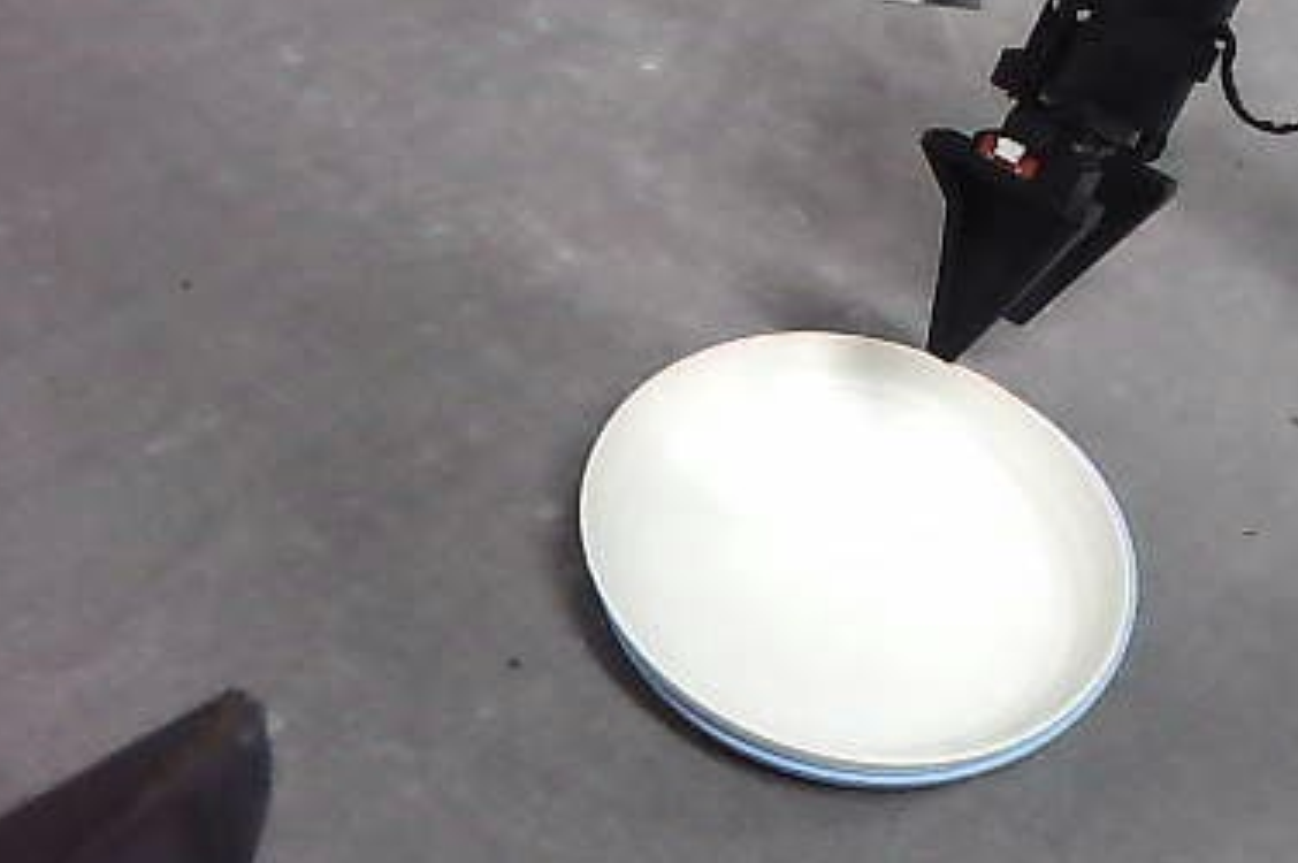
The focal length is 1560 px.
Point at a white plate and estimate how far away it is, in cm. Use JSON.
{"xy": [847, 550], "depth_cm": 59.3}
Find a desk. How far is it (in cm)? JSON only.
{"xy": [246, 212], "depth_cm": 70.4}
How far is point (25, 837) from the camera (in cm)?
9.8
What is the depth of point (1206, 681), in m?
0.581
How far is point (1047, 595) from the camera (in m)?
0.584
